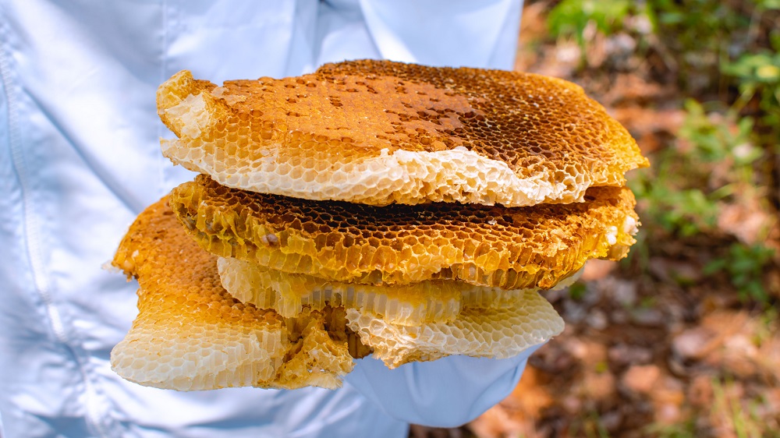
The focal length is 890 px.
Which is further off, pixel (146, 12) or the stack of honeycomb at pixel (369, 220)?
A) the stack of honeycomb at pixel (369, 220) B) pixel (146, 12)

B) pixel (146, 12)

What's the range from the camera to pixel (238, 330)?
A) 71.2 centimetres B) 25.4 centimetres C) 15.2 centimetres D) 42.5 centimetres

D) 42.5 centimetres

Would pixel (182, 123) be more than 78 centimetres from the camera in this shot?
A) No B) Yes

A) No

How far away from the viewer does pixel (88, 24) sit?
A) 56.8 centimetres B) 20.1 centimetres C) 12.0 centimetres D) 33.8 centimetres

A) 56.8 centimetres

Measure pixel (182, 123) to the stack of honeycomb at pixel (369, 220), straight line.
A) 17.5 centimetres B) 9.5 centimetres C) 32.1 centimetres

B) 9.5 centimetres

